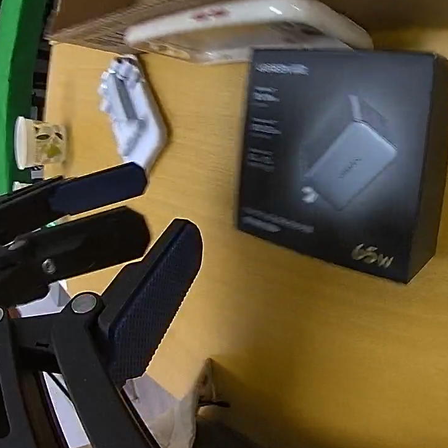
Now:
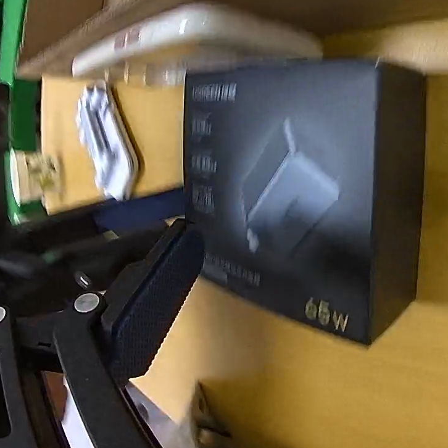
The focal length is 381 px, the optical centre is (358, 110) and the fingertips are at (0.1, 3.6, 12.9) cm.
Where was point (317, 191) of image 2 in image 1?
[376, 154]
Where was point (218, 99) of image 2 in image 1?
[289, 74]
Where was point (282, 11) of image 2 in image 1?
[346, 9]
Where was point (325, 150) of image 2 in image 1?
[387, 122]
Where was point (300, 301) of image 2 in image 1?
[349, 246]
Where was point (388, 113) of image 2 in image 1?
[437, 98]
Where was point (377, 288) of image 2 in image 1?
[416, 238]
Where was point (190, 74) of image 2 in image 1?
[257, 52]
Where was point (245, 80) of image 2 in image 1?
[316, 61]
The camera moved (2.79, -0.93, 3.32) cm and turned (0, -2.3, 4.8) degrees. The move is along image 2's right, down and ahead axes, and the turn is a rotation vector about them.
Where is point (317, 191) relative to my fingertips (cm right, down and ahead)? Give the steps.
In image 1: (376, 154)
Lens distortion: small
With the camera's turn undone = (376, 154) rotated by (0, 2.3, -4.8) degrees = (395, 152)
Parallax in x = 395 - 317 = 78 px
Pixels from centre = 395 - 358 = 37 px
Depth = (focal length · move right - pixels from centre · move ahead) / parallax = (381 · 2.79 - 37 · 3.32) / 78 = (1062.99 - 122.84) / 78 = 940.15 / 78 = 12.1 cm
Right of the camera = (x - centre x) · depth / focal length = (317 - 358) · 12.1 / 381 = -1.3 cm
Down from the camera = (y - centre y) · depth / focal length = (191 - 110) · 12.1 / 381 = 2.6 cm
Offset = (right, down, depth) - fingertips = (-1.3, 2.6, 12.1) - (0.1, 3.6, 12.9) = (-1.4, -1.0, -0.8) cm
Would the fingertips close on that exact spot? maybe
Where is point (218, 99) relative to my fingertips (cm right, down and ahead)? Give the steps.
In image 1: (289, 74)
Lens distortion: too large to triangulate
Depth ≈ 14.4 cm
Right of the camera ≈ -5.5 cm
Down from the camera ≈ -0.4 cm
Offset = (right, down, depth) - fingertips = (-5.5, -0.4, 14.4) - (0.1, 3.6, 12.9) = (-5.6, -4.0, 1.5) cm
Would the fingertips close on that exact spot? no
